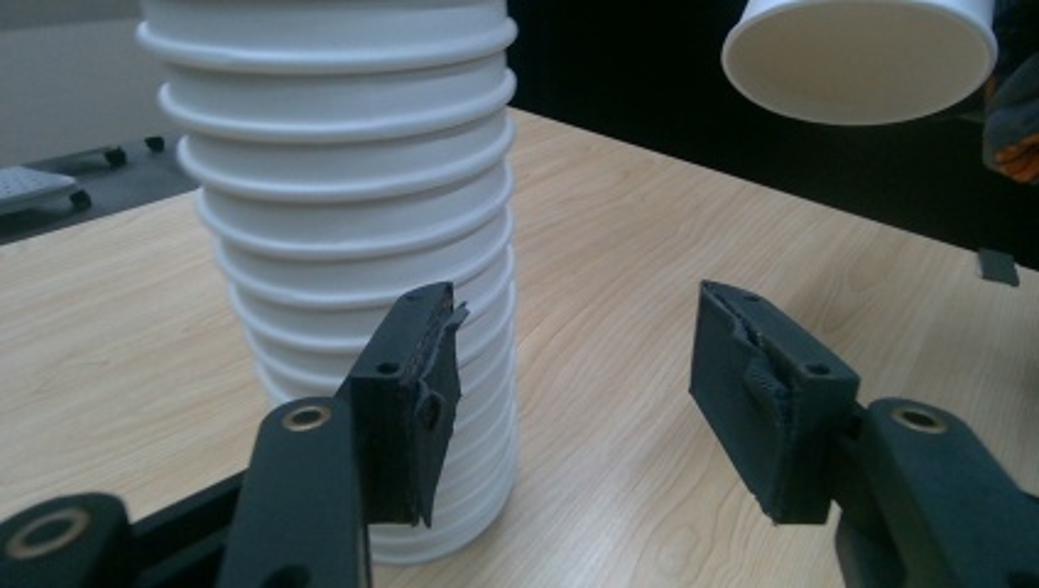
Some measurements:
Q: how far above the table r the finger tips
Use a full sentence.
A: The tool tip's height over the table is 5.2 inches.
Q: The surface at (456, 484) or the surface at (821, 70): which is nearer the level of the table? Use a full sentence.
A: The one that's lower is the surface at (456, 484).
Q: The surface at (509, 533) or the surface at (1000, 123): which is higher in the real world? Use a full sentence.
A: The one that's higher is the surface at (1000, 123).
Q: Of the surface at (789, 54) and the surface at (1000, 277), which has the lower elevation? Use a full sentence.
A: Of the surface at (789, 54) and the surface at (1000, 277), the surface at (1000, 277) is lower.
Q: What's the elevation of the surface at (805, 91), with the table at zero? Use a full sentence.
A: Measured up from the table, the surface at (805, 91) is at 5.6 inches.
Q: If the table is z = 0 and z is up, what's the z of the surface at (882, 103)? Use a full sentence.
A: Relative to the table, the height of the surface at (882, 103) is 5.6 inches.
